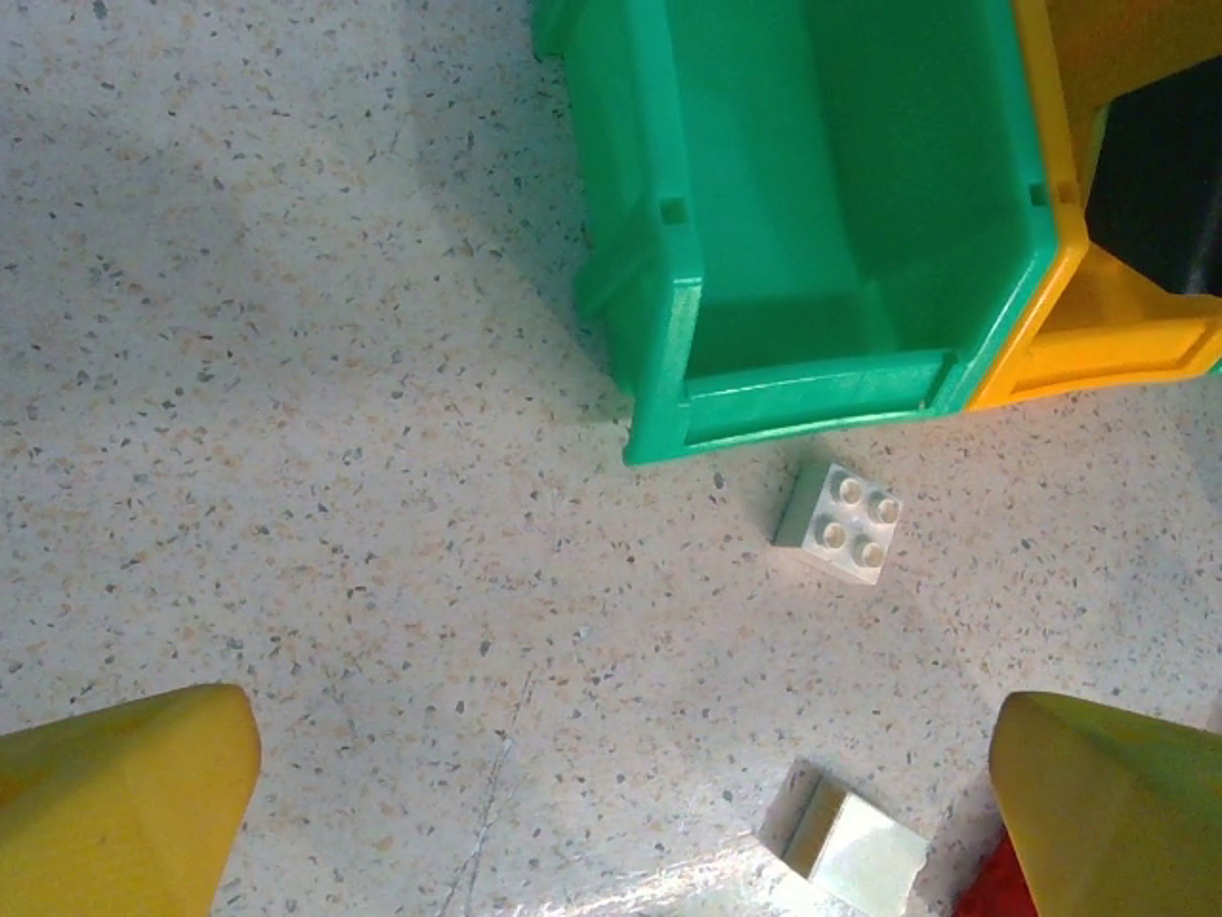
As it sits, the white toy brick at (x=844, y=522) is 23mm tall.
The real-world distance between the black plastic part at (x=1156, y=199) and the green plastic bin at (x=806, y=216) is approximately 109mm.
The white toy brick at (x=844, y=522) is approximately 36mm in width.
